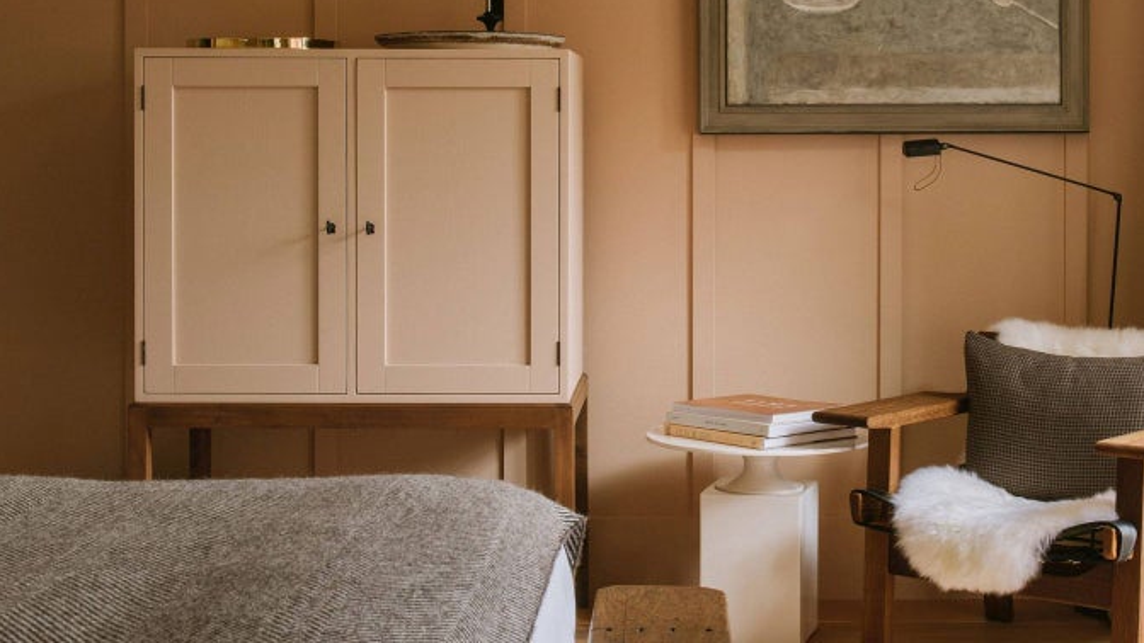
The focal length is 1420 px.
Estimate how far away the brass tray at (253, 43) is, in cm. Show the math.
Endpoints: (187, 42), (336, 43)
True span: about 32.5 cm
Apparent span = sqrt((336 - 187)^2 + (43 - 42)^2) = 149 px
Depth = focal length * true span / apparent span = 1420 * 32.5 / 149 = 309.7 cm
